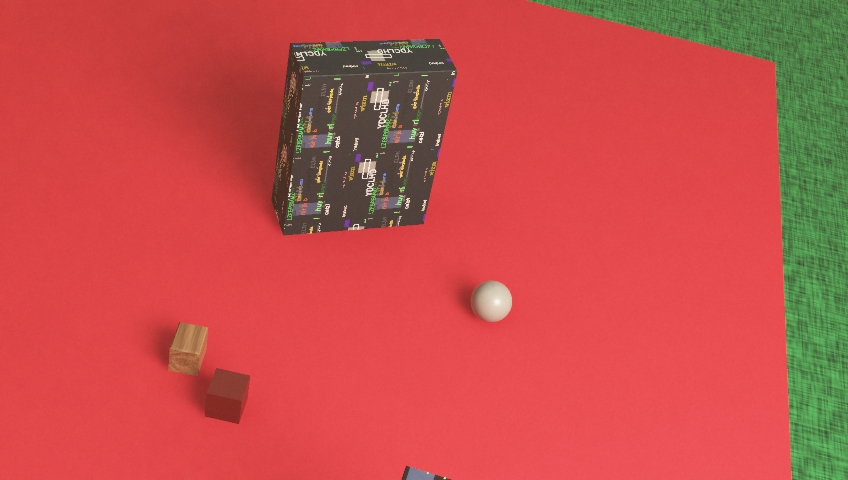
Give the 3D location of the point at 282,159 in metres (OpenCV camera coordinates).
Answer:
(-0.149, -0.085, 1.359)

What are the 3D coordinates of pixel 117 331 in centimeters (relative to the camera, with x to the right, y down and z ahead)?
(-29.5, 8.8, 124.1)

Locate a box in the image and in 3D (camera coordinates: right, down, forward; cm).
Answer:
(360, 133), at (-6.5, -10.9, 131.9)

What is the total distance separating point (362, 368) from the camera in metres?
1.26

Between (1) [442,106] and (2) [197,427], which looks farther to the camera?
(1) [442,106]

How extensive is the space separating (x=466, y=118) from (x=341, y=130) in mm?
327

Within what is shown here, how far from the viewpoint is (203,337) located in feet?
3.97

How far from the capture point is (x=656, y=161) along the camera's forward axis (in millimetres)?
1603

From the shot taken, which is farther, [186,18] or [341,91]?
[186,18]

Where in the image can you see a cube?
(227, 395)

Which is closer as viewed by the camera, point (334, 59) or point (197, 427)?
point (197, 427)

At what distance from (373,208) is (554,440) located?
0.33m

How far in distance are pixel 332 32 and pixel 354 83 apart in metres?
0.44

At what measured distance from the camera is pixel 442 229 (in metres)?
1.44

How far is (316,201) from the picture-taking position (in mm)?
1364

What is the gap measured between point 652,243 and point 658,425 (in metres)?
0.28

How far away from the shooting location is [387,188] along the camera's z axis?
1383mm

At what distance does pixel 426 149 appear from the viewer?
1362 mm

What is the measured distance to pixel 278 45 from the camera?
5.428 feet
